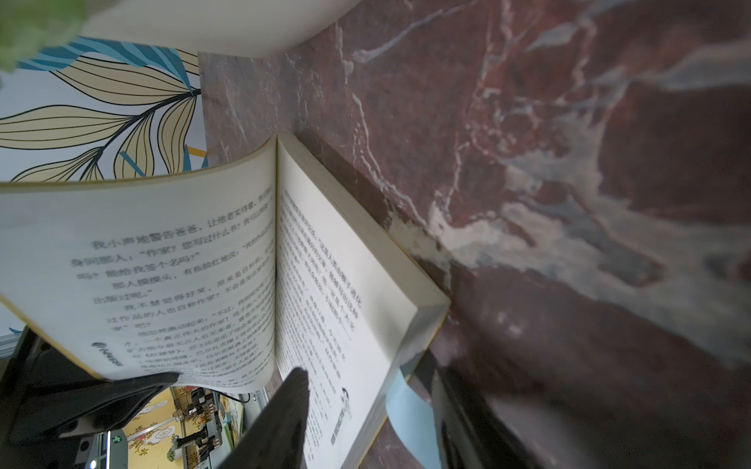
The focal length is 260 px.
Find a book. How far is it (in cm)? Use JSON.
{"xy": [225, 272], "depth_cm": 14.7}
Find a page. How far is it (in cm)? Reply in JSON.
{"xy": [137, 267], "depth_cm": 11.9}
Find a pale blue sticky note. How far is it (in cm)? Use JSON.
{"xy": [410, 412], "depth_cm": 10.0}
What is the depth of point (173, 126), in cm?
54.5
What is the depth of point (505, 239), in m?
0.07
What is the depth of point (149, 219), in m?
0.11
